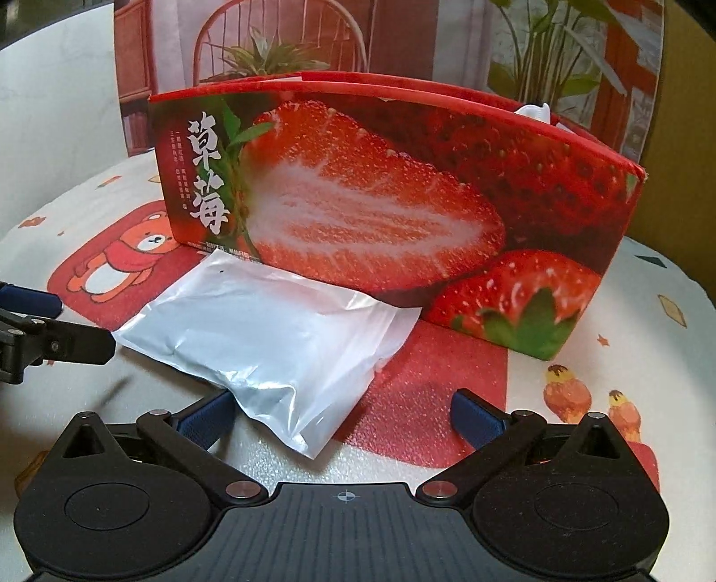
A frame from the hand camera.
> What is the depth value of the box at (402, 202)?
0.160 metres.
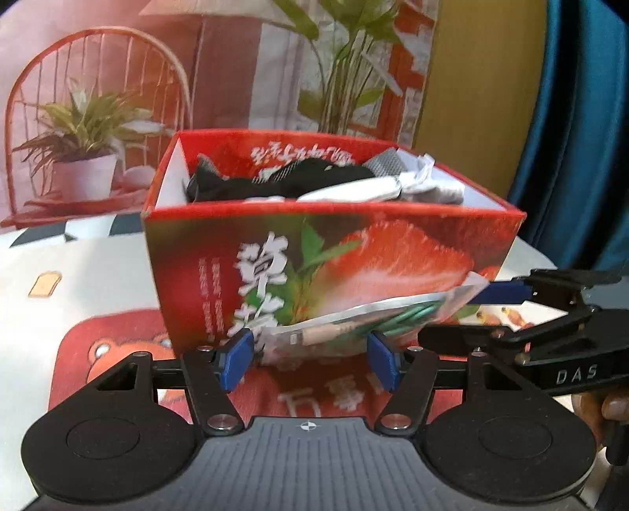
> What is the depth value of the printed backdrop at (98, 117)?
0.380 metres.
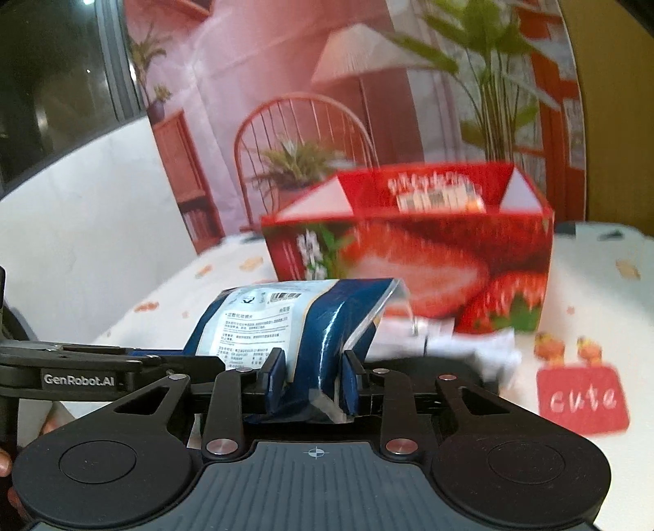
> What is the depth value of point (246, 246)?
0.689 metres.
